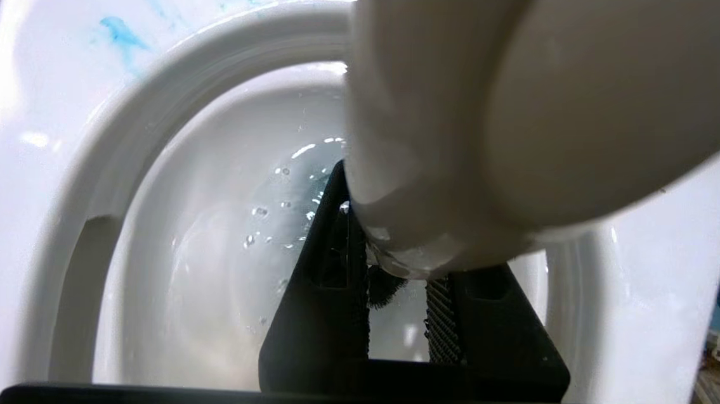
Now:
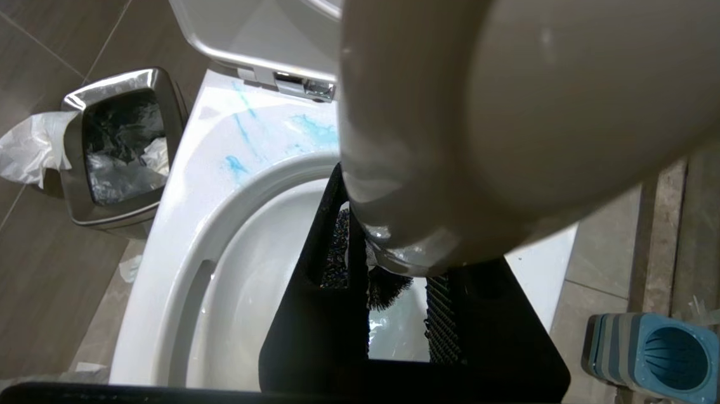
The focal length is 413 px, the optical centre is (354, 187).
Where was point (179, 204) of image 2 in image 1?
[13, 114]
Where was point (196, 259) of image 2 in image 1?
[74, 216]
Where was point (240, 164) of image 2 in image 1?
[132, 33]
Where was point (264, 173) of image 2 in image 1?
[182, 49]
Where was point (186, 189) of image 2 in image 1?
[24, 84]
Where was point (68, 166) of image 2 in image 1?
out of view
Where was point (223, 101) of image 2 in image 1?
out of view
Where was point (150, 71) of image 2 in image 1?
out of view
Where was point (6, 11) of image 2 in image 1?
out of view
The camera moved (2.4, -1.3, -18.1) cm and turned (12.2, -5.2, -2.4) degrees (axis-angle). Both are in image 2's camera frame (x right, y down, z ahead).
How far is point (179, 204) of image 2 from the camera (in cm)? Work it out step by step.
Match in image 1: (13, 114)
Lens distortion: small
Without the rotation = (13, 114) rotated by (-12.2, 5.2, 2.4) degrees = (78, 192)
Parallax in x = 78 − 179 = -101 px
Pixels from centre = 78 − 354 = -276 px
Depth = (focal length × move right − pixels from centre × move ahead) / parallax = (413 × 2.4 − (-276) × (-18.1)) / (-101) = (991.2 − 4995.6) / (-101) = -4004.4 / (-101) = 39.6 cm
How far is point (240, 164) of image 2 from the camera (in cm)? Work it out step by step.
Match in image 1: (132, 33)
Lens distortion: small
Without the rotation = (132, 33) rotated by (-12.2, 5.2, 2.4) degrees = (193, 124)
Parallax in x = 193 − 240 = -47 px
Pixels from centre = 193 − 354 = -161 px
Depth = (focal length × move right − pixels from centre × move ahead) / parallax = (413 × 2.4 − (-161) × (-18.1)) / (-47) = (991.2 − 2914.1) / (-47) = -1922.9 / (-47) = 40.9 cm
